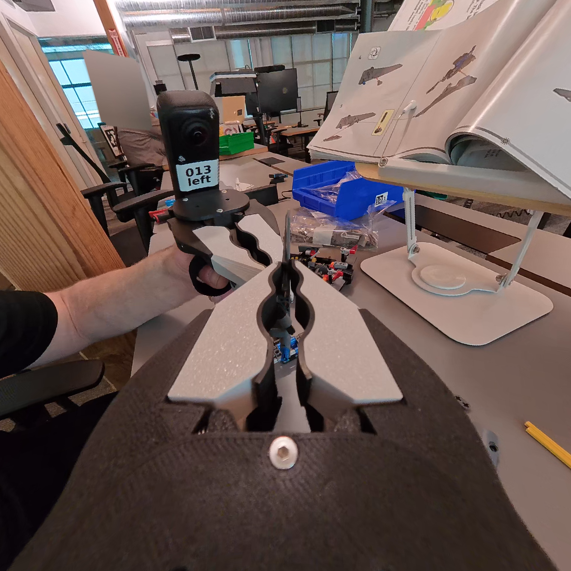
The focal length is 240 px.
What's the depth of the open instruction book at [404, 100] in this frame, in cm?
around 34.3 cm
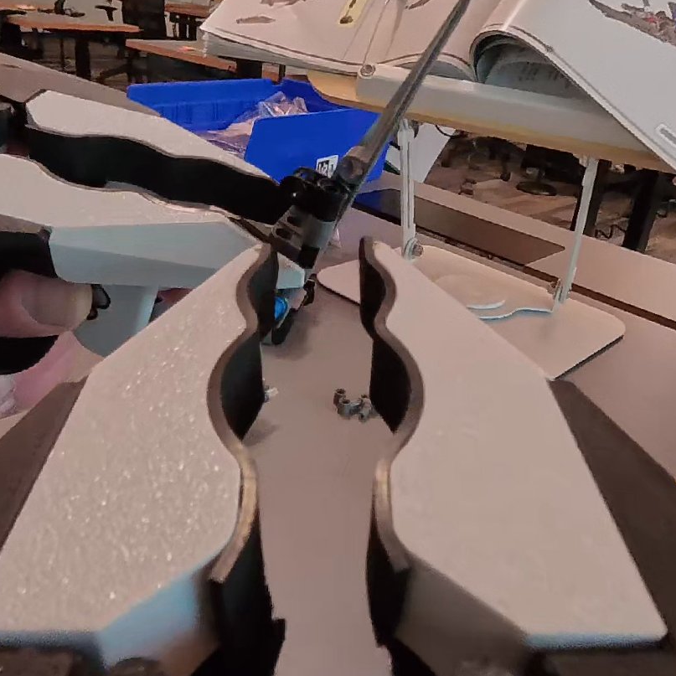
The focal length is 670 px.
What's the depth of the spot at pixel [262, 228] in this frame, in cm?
around 19.8 cm
